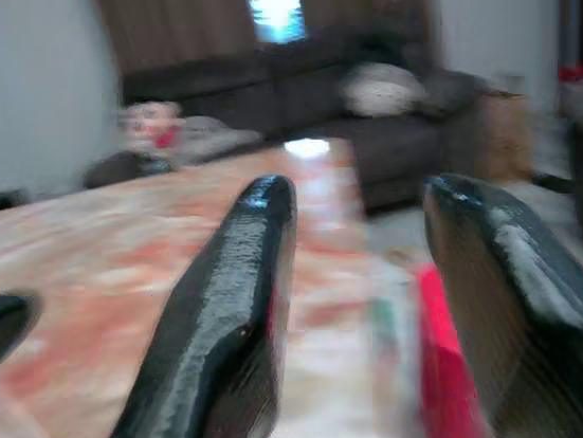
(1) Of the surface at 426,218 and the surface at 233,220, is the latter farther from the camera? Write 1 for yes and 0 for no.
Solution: 0
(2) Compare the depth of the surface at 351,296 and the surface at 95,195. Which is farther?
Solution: My answer is the surface at 95,195.
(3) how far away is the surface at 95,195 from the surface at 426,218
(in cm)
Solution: Just about 85.0 cm.
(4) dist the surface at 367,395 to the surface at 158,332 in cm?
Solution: ~21.4 cm
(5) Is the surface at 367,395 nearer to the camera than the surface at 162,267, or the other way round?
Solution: It looks like the surface at 367,395 is nearer.
